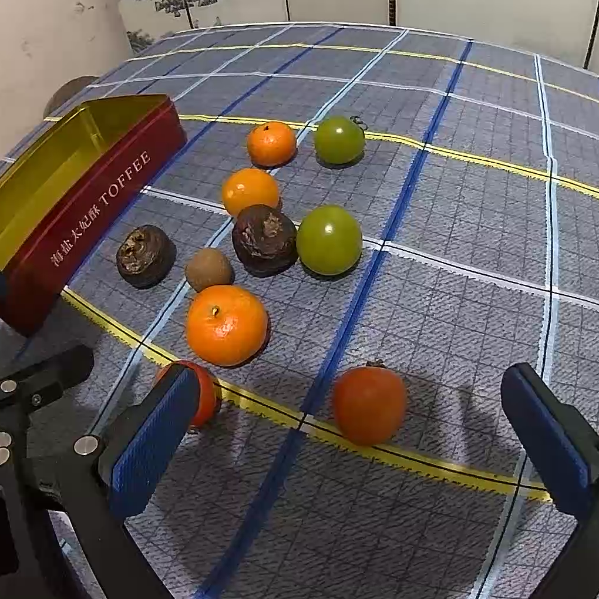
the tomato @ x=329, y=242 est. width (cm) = 3.4
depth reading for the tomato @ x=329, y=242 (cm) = 18.0
